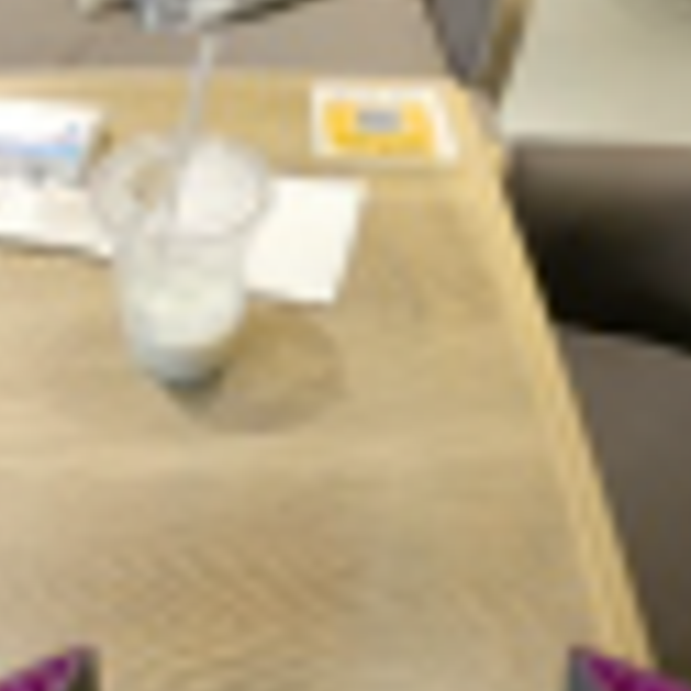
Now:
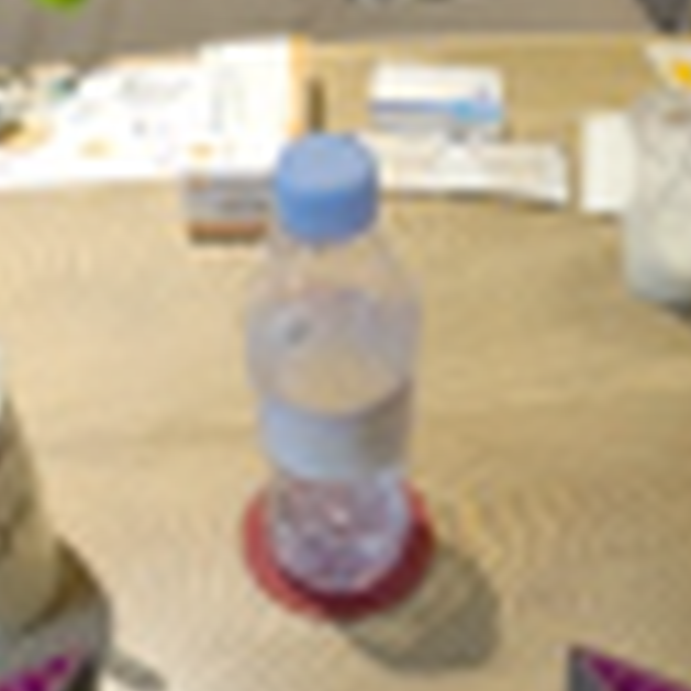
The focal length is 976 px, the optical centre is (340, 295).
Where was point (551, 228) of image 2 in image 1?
[81, 283]
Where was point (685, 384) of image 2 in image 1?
[139, 472]
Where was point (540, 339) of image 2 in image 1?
[4, 403]
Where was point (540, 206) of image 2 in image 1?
[83, 258]
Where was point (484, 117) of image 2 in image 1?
[64, 159]
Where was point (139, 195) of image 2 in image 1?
out of view
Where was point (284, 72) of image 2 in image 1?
out of view
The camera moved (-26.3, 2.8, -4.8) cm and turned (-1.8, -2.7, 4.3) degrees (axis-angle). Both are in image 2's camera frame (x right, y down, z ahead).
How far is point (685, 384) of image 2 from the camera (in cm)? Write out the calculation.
Same point in image 1: (139, 472)
Lens distortion: too large to triangulate
Depth by eye ≈ 52.0 cm
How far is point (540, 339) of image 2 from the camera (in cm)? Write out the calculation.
Same point in image 1: (4, 403)
Lens distortion: too large to triangulate
Depth by eye ≈ 54.7 cm
